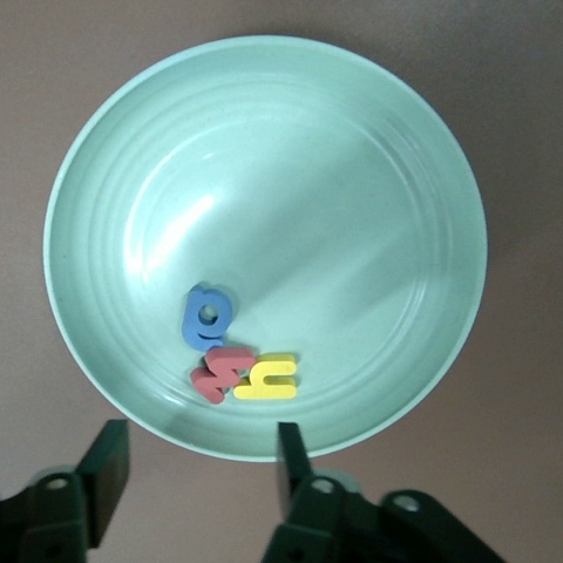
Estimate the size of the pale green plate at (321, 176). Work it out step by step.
True size ≈ 19.5 cm
Edge pixels: (43, 249), (487, 249)
Size in pixels = 487 - 43 = 444 px
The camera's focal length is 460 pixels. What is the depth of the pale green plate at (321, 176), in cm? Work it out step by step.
Depth = focal length × true size / size in pixels = 460 × 19.5 / 444 = 20.2 cm
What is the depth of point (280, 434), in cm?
14.9
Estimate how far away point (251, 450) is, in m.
0.239
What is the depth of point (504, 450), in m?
0.256
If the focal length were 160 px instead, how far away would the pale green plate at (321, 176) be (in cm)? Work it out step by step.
Depth = focal length × true size / size in pixels = 160 × 19.5 / 444 = 7.0 cm
